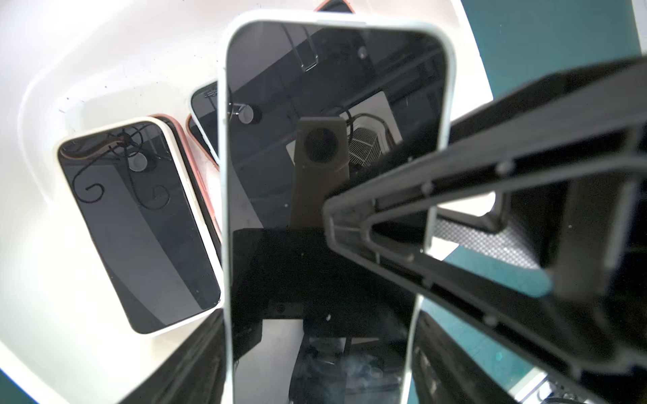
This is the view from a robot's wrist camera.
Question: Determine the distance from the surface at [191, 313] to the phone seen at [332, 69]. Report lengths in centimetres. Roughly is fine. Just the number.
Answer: 19

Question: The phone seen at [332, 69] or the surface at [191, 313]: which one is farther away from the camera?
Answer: surface at [191, 313]

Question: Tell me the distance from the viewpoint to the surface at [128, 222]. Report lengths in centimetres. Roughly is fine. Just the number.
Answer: 16

